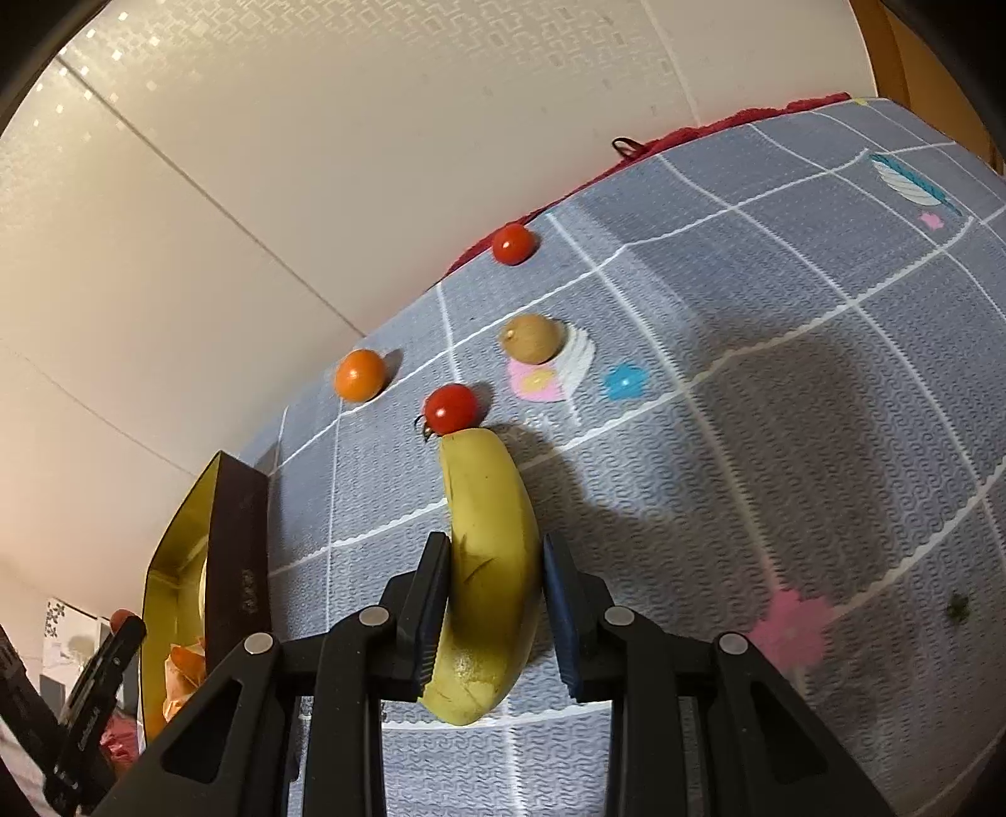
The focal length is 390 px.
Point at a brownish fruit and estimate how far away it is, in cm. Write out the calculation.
Pixel: (532, 339)
Edge pixels: (504, 326), (558, 350)
Span in the image = sqrt((558 - 504)^2 + (350 - 326)^2) = 59 px
Actual span ≈ 3.0 cm
Distance from the camera = focal length * actual span / span in the image = 390 * 3.0 / 59 = 19.8 cm
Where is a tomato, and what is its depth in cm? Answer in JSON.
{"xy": [515, 242], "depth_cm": 24.5}
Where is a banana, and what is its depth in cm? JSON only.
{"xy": [490, 619], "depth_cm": 9.2}
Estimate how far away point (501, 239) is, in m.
0.248
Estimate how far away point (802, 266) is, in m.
0.135
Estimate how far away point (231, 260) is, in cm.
26.9
